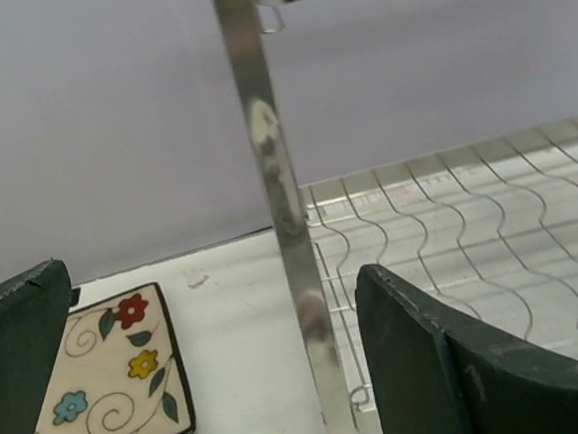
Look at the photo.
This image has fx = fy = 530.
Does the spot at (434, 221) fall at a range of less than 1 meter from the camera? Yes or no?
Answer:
Yes.
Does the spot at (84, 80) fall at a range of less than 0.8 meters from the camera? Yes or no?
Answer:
Yes.
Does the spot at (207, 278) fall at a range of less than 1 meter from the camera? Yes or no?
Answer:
Yes.
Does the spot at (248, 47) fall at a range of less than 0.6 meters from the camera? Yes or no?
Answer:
Yes.
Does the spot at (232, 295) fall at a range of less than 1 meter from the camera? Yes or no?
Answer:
Yes.
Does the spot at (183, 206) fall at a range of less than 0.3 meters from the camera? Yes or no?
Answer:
No.
